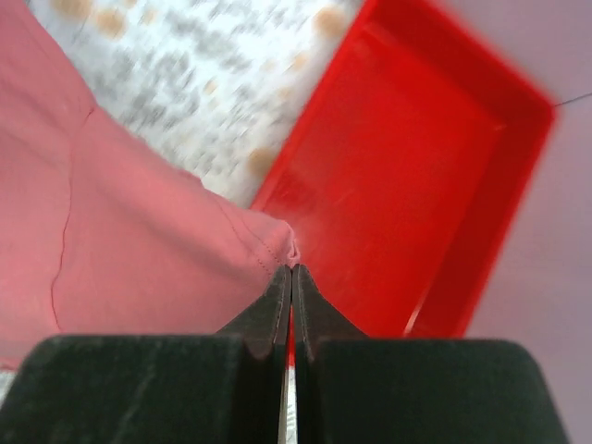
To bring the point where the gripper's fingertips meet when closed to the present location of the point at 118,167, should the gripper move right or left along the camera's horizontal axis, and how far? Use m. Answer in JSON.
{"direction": "left", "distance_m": 0.152}

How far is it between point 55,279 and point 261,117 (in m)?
0.277

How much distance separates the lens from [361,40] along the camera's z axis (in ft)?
1.546

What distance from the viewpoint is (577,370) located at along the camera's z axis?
314 millimetres

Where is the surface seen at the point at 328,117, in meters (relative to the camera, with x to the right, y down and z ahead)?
(0.041, -0.138, 0.460)

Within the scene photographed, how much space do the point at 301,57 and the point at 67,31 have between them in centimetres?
25.8

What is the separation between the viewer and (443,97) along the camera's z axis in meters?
0.506

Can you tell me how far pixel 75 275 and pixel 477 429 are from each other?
38.3 cm

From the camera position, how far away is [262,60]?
43.8 cm

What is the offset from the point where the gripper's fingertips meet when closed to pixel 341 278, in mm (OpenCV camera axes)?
(59, 48, 316)

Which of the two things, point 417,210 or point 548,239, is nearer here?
point 548,239

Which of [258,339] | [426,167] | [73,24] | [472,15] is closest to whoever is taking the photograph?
[258,339]

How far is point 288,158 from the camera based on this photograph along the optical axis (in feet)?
1.212

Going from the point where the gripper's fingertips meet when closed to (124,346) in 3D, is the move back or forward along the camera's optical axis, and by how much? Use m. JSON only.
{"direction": "back", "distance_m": 0.116}

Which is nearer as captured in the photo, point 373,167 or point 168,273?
point 168,273

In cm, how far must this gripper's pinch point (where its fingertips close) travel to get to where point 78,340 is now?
11.7

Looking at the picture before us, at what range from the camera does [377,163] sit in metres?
0.480

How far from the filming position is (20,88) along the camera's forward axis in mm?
309

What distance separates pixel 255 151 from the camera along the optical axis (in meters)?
0.437

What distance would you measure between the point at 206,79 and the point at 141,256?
221mm

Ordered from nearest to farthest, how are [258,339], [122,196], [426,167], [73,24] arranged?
1. [258,339]
2. [122,196]
3. [73,24]
4. [426,167]

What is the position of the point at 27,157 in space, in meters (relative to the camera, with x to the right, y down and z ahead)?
(-0.236, -0.060, 0.315)

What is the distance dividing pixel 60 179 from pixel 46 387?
35.5 cm

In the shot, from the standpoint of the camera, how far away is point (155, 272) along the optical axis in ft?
1.081

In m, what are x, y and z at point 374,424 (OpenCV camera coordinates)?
(0.006, 0.016, 0.029)

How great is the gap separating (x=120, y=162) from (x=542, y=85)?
1.668 ft

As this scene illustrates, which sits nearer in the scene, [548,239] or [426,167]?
[548,239]
